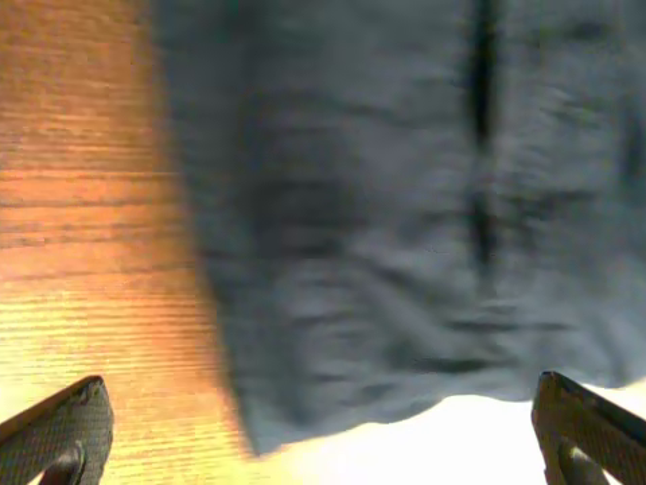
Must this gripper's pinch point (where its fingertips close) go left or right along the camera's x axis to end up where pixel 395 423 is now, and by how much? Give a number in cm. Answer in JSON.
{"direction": "right", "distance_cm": 2.9}

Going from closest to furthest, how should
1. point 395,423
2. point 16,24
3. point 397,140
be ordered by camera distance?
point 16,24 → point 397,140 → point 395,423

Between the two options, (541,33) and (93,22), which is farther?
(541,33)

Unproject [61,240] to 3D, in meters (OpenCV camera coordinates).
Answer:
(-0.078, -0.001, 0.130)

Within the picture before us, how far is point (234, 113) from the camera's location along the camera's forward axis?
13.6 centimetres

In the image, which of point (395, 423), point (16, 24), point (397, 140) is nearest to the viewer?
point (16, 24)

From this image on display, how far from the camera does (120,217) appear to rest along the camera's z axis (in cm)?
13.3

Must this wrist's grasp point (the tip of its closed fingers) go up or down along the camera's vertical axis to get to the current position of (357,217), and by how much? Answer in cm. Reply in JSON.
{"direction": "up", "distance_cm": 4.3}

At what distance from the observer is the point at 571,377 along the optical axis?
0.19 metres

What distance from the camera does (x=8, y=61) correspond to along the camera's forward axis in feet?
0.39

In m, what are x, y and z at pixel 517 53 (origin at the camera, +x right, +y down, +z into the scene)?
(0.071, -0.069, 0.157)

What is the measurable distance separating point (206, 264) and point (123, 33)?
72 mm

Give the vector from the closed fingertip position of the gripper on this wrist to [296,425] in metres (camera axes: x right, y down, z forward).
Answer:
(-0.009, 0.033, 0.066)

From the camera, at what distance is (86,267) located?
0.13 metres

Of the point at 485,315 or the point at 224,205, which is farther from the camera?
the point at 485,315

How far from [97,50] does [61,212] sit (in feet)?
0.16

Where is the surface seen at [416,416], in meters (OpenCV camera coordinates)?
(0.037, 0.070, 0.174)

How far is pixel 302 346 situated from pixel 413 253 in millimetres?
53

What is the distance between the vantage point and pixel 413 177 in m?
0.15

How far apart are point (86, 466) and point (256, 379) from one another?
7.2cm

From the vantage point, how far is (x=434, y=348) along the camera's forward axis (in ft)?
0.56

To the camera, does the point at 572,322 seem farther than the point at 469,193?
Yes

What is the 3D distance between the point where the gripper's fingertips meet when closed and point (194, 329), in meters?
0.07

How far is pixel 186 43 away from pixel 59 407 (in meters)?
0.10

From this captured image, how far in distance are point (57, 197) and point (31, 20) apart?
0.158 feet

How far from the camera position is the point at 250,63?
0.443ft

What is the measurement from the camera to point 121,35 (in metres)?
0.12
